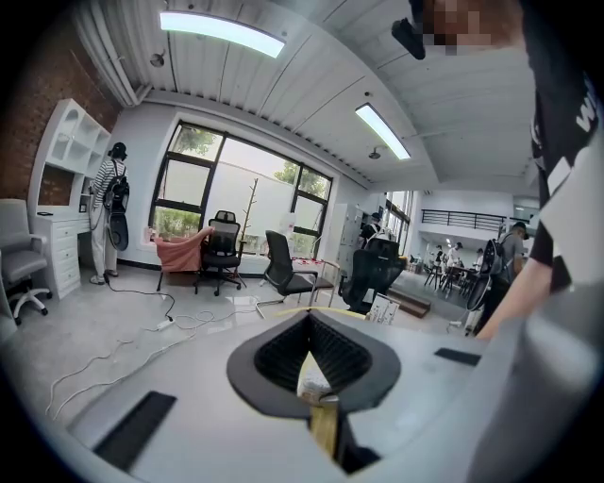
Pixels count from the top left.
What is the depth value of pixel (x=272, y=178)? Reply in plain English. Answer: The camera is separated from pixel (x=272, y=178) by 110.0in.
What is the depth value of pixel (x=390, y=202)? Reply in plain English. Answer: The camera is separated from pixel (x=390, y=202) by 180.6in.
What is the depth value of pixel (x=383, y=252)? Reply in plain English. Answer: The camera is separated from pixel (x=383, y=252) by 47.3in.
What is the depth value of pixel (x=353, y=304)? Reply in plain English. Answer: The camera is separated from pixel (x=353, y=304) by 54.7in.
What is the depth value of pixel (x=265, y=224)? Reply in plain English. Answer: The camera is separated from pixel (x=265, y=224) by 112.4in.
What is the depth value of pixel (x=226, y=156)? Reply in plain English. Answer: The camera is separated from pixel (x=226, y=156) by 89.2in.
